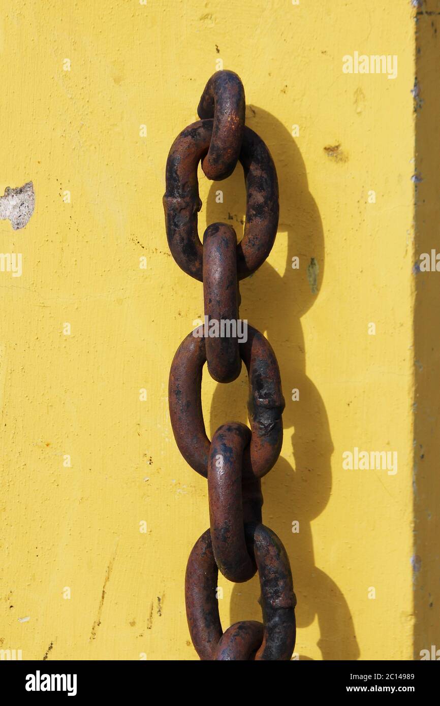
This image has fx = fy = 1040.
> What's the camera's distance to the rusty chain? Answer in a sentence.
I'd estimate 0.726 m.
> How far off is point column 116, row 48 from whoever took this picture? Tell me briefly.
Depth: 0.824 m.
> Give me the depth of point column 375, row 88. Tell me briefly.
Roughly 0.808 m.
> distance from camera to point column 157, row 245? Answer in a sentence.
It's about 0.836 m away.
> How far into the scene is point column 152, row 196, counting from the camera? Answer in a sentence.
It's 0.836 m away.
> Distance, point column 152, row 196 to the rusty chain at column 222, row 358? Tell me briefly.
Straight line: 0.179 m.
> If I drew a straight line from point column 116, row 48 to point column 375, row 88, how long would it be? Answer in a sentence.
My estimate is 0.208 m.
